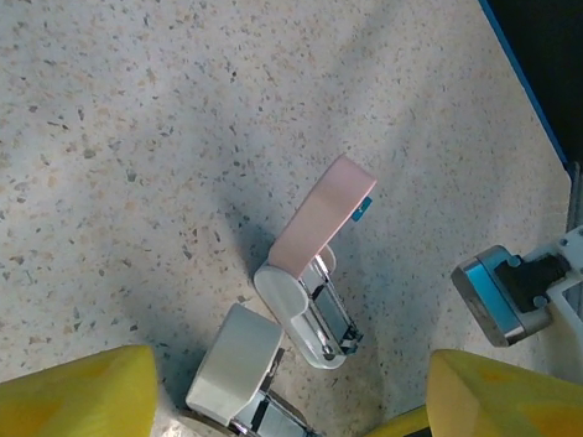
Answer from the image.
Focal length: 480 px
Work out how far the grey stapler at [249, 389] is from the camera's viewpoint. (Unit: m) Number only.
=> 0.120
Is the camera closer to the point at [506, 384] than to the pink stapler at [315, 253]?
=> Yep.
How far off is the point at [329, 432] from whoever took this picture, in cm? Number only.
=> 22.8
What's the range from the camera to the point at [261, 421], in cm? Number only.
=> 17.9
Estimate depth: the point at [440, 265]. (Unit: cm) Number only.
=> 31.9
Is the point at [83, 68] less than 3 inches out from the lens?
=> Nope.
